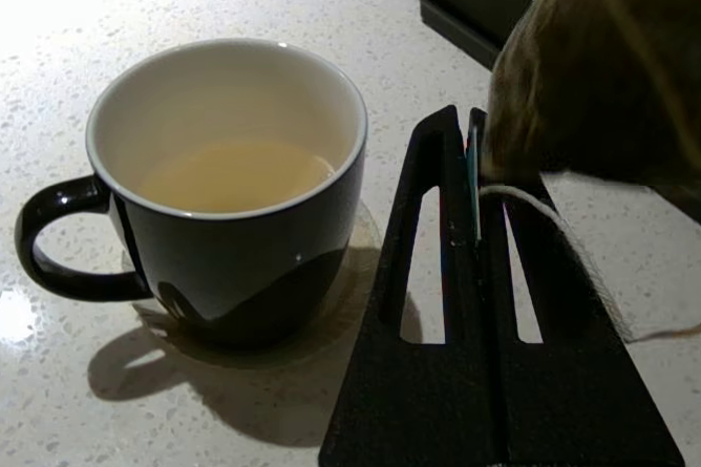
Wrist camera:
For the cup at (238, 267), the width is 9.0cm.
From the lens, the cup at (238, 267) is about 21.8cm away.
